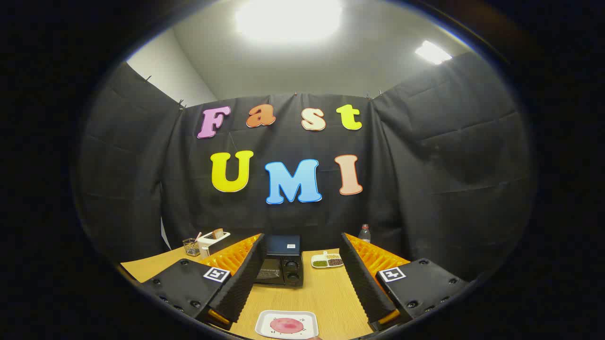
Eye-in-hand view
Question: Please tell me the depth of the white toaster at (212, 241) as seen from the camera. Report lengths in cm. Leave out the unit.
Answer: 54.9

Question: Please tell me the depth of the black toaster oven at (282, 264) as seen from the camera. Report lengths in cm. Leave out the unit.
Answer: 41.4

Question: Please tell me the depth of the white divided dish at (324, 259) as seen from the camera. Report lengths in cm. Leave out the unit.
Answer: 63.6

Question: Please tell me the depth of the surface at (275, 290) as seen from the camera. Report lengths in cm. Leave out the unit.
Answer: 39.6

